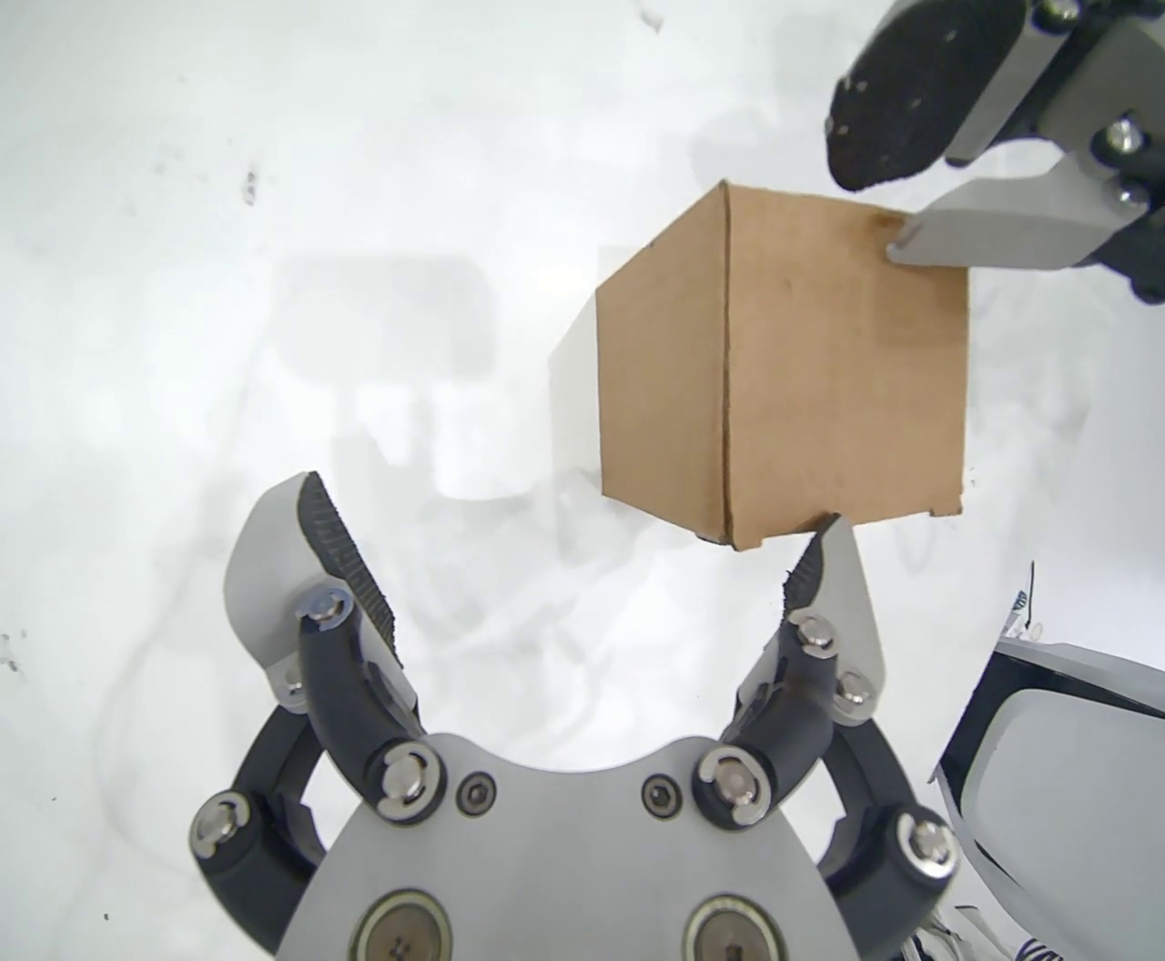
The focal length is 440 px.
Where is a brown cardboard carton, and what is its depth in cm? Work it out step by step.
Position in the image: (784, 363)
Edges: (782, 192), (782, 535)
Size in the image = 535 - 192 = 343 px
Physical size ≈ 7.8 cm
Depth = focal length · physical size / size in the image = 440 · 7.8 / 343 = 10.0 cm
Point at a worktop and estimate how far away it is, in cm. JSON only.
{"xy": [183, 275], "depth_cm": 12.7}
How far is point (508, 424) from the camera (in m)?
0.16
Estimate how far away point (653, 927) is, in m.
0.05
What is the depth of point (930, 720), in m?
0.25
